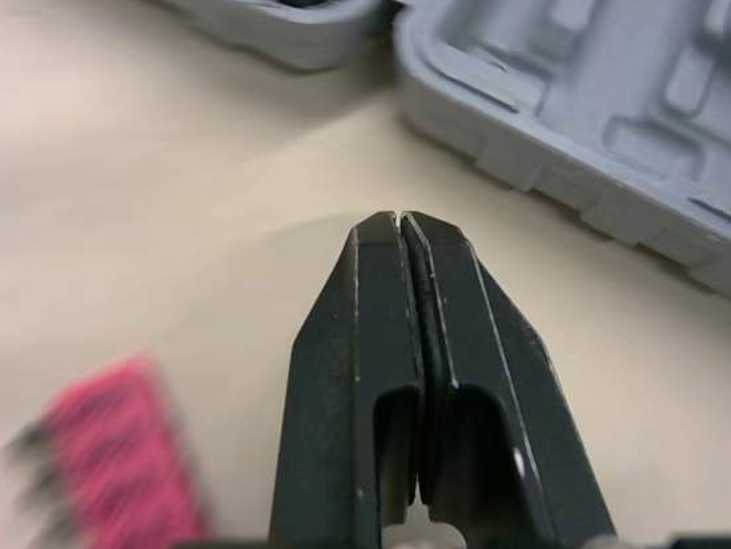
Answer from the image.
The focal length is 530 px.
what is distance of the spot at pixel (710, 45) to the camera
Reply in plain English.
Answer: Depth: 13.5 cm.
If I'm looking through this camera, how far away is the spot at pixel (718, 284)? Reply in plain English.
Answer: Its depth is about 11.2 cm.
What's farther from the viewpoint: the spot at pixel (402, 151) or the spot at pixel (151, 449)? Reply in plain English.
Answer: the spot at pixel (402, 151)
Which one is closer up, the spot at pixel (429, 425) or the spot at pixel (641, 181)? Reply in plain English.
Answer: The spot at pixel (429, 425).
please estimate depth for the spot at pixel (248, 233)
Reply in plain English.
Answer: 11.5 cm.
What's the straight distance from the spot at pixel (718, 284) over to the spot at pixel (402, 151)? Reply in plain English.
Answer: I'd say 7.8 cm.
